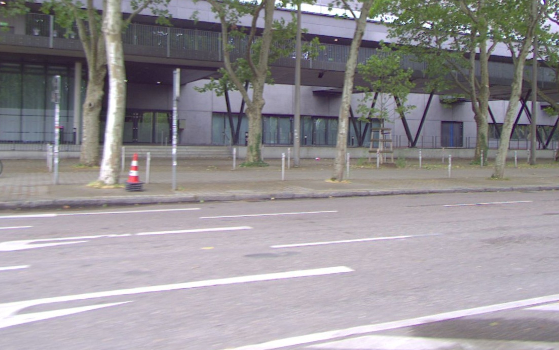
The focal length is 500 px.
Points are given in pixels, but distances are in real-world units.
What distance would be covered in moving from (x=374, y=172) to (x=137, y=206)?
37.4ft

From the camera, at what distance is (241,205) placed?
11.3 meters

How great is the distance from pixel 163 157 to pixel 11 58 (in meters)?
10.8

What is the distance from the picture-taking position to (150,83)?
126 feet

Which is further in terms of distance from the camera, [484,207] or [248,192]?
[248,192]

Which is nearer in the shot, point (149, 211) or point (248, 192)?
point (149, 211)

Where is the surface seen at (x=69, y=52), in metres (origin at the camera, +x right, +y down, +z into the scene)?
(-11.66, -6.50, 26.68)

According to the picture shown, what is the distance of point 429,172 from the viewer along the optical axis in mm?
20742

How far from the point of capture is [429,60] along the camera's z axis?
2960 cm

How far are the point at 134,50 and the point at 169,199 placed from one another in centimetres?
1624

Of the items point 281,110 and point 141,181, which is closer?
point 141,181

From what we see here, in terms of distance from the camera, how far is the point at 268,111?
1713 inches

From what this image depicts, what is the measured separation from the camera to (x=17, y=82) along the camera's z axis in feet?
90.1

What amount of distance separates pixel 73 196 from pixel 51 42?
16.0m

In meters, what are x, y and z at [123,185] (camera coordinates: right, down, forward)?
(-4.04, 0.25, 12.77)

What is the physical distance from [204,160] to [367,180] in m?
9.96

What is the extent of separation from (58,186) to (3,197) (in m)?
1.65

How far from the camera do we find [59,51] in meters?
26.4

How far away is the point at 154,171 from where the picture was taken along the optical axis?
17517mm

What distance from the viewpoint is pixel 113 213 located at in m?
9.47

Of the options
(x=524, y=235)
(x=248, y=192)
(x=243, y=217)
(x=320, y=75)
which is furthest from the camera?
(x=320, y=75)

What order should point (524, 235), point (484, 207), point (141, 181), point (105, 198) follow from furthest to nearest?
point (141, 181), point (105, 198), point (484, 207), point (524, 235)

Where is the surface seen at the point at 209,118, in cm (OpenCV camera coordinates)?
(-583, -445, 4077)
